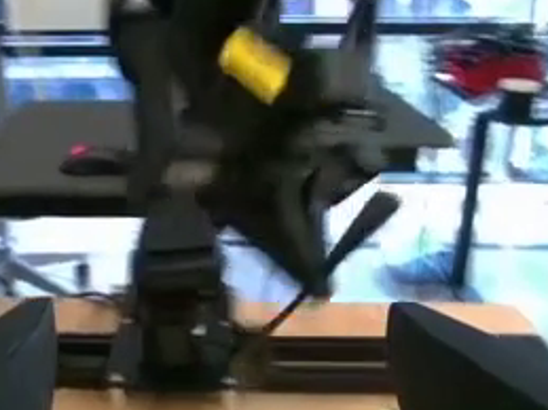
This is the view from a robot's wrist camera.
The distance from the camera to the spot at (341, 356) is 28.0 in.
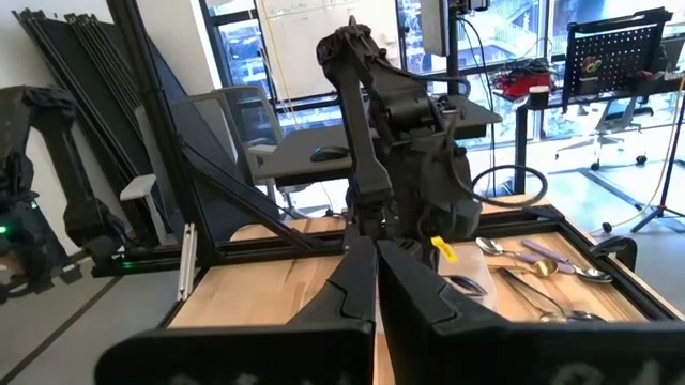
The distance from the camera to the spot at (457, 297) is 2.7 in.
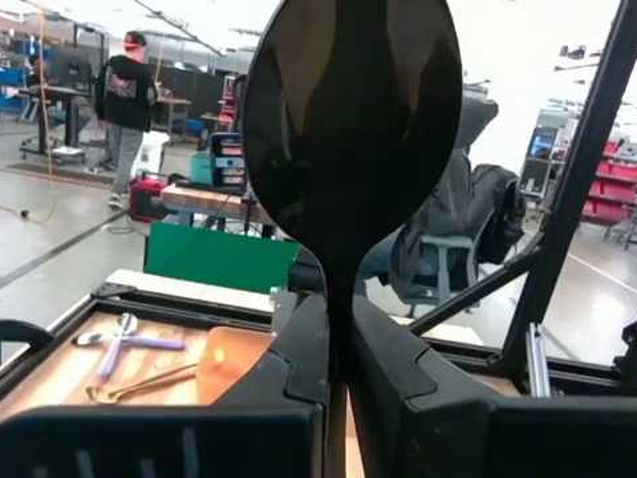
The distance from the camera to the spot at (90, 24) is 187.6 in.
